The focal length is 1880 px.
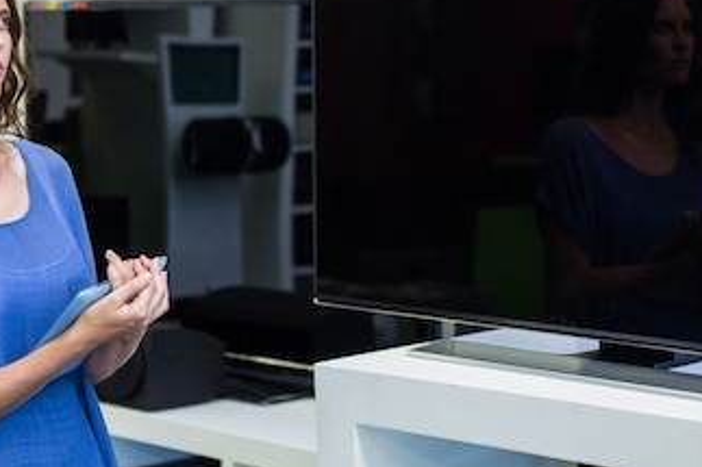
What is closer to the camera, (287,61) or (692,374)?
(692,374)

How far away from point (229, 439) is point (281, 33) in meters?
0.78

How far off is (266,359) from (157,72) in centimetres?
63

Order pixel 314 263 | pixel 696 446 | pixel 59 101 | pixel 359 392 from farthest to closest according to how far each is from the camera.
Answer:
pixel 59 101 → pixel 314 263 → pixel 359 392 → pixel 696 446

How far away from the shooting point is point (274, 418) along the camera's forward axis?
11.6 feet

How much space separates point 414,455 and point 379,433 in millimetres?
80

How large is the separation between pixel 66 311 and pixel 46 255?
0.13 metres

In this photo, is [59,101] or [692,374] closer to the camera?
[692,374]

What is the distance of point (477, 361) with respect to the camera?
2.76 m

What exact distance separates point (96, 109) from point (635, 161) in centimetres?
169

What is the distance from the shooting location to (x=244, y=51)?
3666 mm

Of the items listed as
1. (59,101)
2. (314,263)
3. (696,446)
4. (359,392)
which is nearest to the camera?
(696,446)

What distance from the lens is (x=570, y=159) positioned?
2682mm

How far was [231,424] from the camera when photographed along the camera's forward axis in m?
3.48

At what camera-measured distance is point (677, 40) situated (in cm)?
252

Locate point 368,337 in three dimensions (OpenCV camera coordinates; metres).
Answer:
(0.03, 0.19, 3.50)

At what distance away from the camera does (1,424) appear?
7.47 feet

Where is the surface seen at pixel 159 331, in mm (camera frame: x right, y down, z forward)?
(-376, 192, 3714)

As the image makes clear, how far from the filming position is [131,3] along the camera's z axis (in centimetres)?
388

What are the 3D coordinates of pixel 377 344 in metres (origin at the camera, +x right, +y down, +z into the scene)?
(0.05, 0.20, 3.48)

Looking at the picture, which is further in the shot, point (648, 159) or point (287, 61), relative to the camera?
point (287, 61)

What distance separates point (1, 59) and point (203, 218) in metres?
1.50

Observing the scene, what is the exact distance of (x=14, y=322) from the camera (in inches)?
89.2
